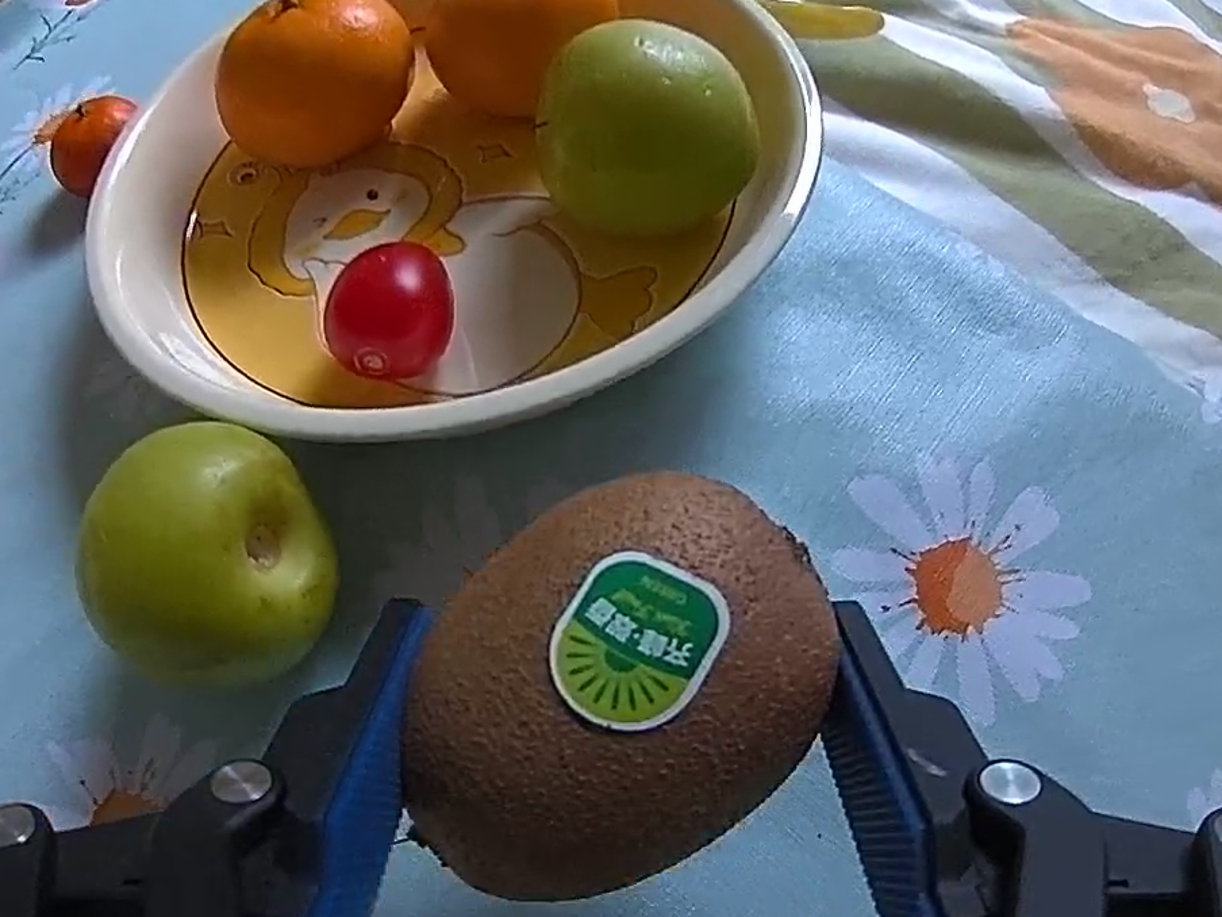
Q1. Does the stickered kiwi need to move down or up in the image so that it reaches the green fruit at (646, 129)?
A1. up

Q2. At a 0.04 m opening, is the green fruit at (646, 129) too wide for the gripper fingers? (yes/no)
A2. yes

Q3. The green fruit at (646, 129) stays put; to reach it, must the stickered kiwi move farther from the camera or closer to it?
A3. farther

